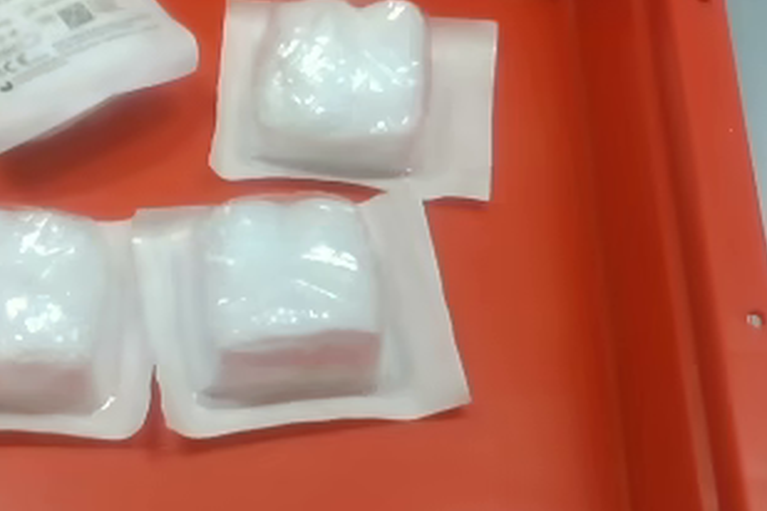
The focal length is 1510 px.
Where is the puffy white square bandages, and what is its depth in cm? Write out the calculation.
Location: (281, 296)
Endpoints: (291, 202), (291, 398)
Span in the image = 398 - 202 = 196 px
Actual span ≈ 5.4 cm
Depth = focal length · actual span / span in the image = 1510 · 5.4 / 196 = 41.6 cm
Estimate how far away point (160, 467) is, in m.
0.401
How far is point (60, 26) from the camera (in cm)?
44.1
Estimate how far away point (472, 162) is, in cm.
46.2
